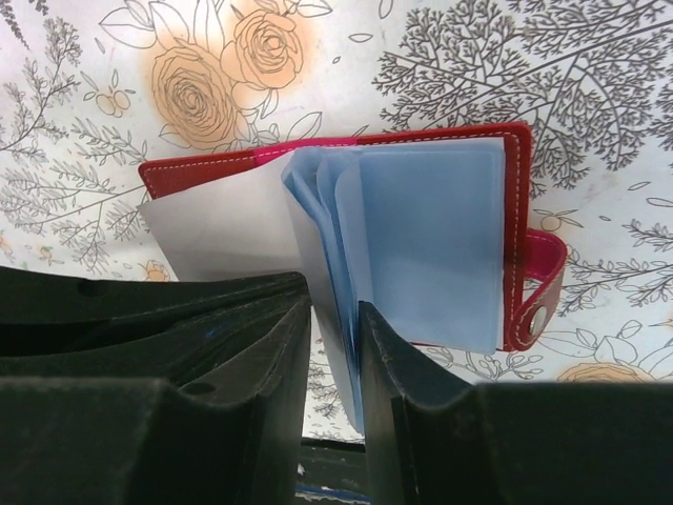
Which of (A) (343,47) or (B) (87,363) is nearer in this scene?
(B) (87,363)

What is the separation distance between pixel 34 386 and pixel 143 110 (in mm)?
174

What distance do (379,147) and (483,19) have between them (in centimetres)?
5.1

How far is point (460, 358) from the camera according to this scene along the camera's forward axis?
20.3 centimetres

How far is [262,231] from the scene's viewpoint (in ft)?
0.508

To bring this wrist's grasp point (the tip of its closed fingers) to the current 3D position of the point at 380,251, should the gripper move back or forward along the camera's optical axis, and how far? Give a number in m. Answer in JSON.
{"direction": "forward", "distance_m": 0.025}

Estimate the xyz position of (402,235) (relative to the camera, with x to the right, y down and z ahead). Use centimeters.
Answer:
(2.6, -0.9, 16.6)

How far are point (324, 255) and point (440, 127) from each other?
60 mm

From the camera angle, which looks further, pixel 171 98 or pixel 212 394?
pixel 171 98

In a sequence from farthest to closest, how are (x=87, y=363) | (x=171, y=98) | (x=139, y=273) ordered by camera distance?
(x=139, y=273), (x=171, y=98), (x=87, y=363)

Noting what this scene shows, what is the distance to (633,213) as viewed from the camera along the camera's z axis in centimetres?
13.8

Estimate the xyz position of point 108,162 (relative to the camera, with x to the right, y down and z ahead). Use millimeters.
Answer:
(-114, -47, 204)

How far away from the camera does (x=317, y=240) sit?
0.467ft

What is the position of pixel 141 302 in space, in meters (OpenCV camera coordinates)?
(-0.063, 0.015, 0.132)

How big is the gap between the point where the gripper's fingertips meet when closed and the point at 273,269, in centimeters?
3.1

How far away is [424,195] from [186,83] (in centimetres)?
10.4

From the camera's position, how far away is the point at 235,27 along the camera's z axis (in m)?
0.145

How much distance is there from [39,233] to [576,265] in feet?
0.984

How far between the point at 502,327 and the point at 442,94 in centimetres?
10.0

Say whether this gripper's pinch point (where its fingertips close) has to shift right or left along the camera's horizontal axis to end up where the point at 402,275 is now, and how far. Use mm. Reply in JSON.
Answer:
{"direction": "right", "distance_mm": 29}

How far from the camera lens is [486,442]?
34 millimetres

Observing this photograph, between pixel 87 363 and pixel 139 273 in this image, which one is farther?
pixel 139 273

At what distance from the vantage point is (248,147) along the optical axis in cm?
17.3

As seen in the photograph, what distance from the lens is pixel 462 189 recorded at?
14.5 centimetres

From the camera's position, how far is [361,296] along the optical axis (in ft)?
0.544

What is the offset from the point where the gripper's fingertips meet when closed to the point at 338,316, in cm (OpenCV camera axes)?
(0.2, 0.2, 0.4)

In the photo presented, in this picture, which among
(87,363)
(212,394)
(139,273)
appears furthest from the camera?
(139,273)
